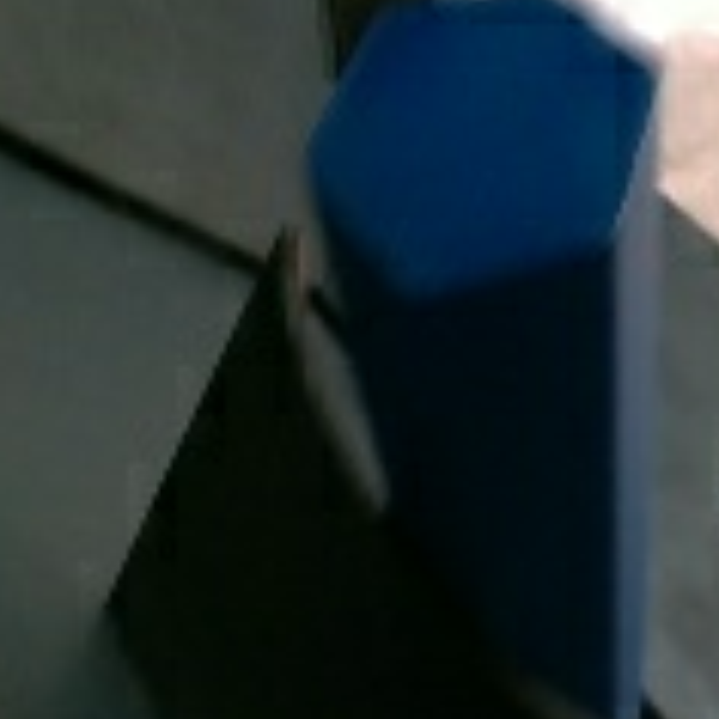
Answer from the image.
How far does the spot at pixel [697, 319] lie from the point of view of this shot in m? 0.478 meters
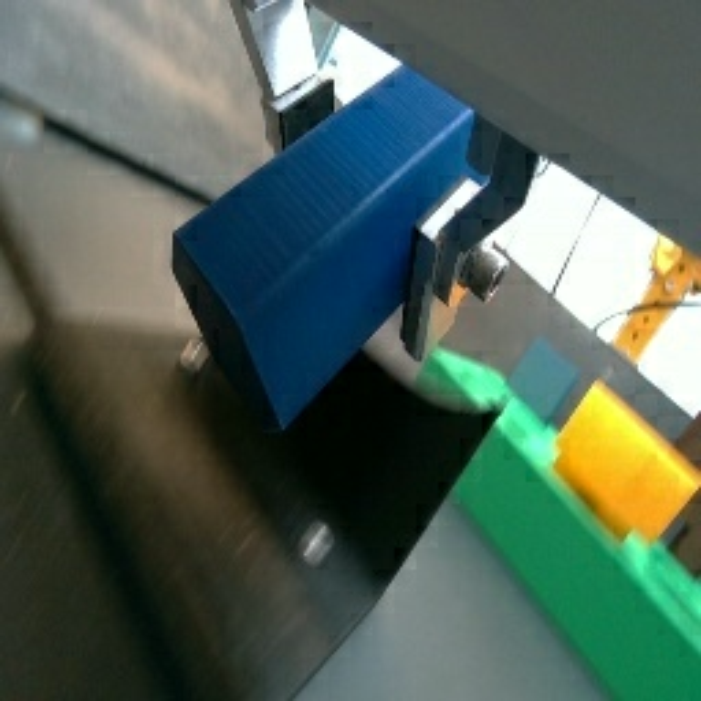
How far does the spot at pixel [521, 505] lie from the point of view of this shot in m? 0.266 meters
